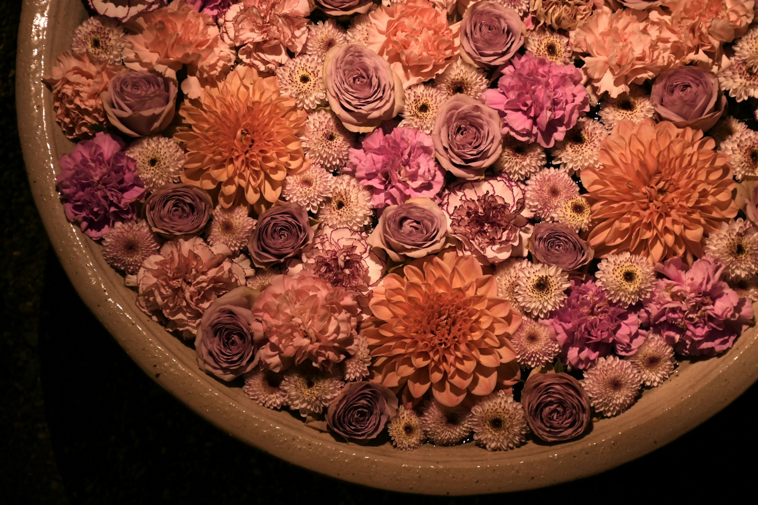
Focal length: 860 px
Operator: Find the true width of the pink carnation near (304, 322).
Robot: about 64mm
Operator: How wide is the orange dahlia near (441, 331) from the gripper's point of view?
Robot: about 104mm
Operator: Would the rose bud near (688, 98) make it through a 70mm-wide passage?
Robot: yes
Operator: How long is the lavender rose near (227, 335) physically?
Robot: about 58mm
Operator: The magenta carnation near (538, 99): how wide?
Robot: about 70mm
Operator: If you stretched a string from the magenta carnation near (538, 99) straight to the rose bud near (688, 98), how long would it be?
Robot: about 99mm
